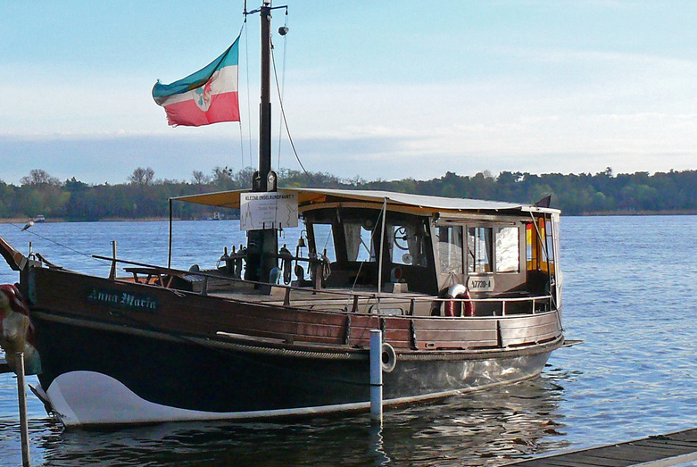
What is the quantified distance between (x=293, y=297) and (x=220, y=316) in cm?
144

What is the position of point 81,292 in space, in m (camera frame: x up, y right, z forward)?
(-0.79, -3.56, 14.29)

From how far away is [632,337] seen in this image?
99.9 feet

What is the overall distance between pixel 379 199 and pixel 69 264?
5695 cm

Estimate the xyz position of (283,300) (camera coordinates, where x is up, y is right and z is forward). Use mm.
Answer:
(-930, -908, 15122)

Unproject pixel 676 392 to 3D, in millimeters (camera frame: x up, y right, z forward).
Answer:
(-2908, 5919, 20807)

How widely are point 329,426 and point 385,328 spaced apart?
1.62 m

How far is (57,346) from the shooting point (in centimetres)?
1461

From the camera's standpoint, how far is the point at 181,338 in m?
14.3

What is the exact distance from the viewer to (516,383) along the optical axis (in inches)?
778

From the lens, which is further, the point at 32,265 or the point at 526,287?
the point at 526,287

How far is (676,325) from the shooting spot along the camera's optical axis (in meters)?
33.8

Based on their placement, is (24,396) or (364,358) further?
(364,358)

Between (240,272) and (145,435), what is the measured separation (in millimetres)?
3448

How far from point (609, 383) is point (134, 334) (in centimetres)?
1103

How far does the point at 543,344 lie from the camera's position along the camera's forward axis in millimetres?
19117

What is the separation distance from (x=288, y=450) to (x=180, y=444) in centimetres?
142

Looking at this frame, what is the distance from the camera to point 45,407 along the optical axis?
55.3 feet

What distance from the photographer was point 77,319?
14347 mm

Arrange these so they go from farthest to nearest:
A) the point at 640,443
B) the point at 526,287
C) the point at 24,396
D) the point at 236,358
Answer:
the point at 526,287 > the point at 236,358 > the point at 24,396 > the point at 640,443

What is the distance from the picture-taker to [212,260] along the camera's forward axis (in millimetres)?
68393

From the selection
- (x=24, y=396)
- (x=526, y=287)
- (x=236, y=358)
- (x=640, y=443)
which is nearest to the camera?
(x=640, y=443)

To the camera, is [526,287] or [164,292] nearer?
[164,292]
